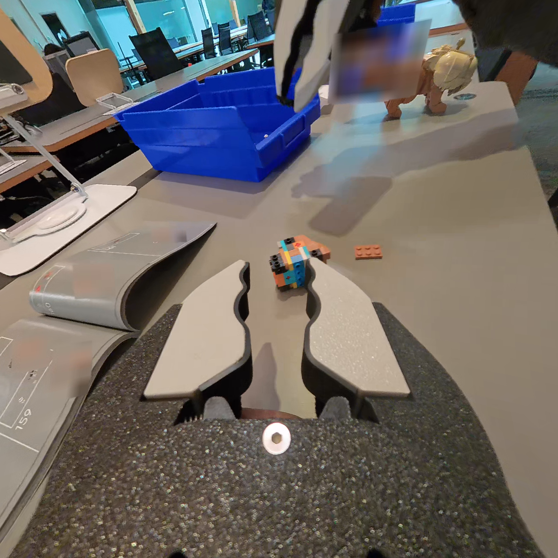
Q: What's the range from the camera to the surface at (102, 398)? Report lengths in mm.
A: 61 millimeters
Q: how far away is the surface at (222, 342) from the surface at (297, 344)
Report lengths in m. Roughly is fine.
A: 0.11 meters
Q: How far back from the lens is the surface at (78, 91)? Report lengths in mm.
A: 1414 millimeters
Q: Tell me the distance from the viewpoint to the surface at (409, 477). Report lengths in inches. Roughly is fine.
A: 2 inches
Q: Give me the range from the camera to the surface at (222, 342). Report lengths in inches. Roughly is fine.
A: 3 inches
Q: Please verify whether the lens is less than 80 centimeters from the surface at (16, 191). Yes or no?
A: no
